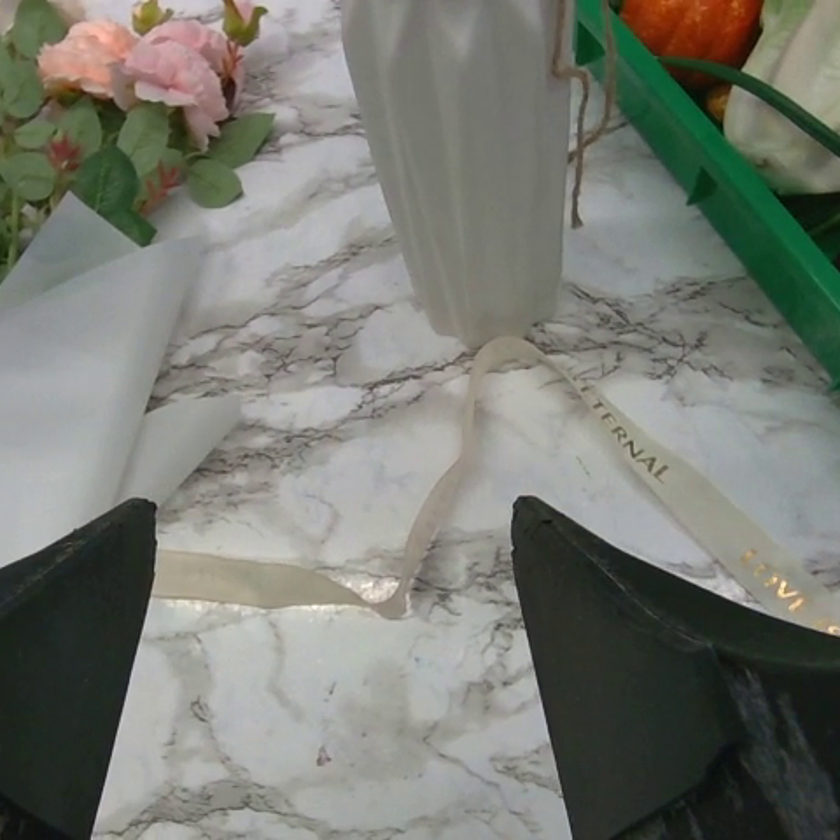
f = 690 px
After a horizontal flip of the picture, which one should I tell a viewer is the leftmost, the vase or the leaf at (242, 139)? The vase.
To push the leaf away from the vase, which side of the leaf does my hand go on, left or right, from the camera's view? Right.
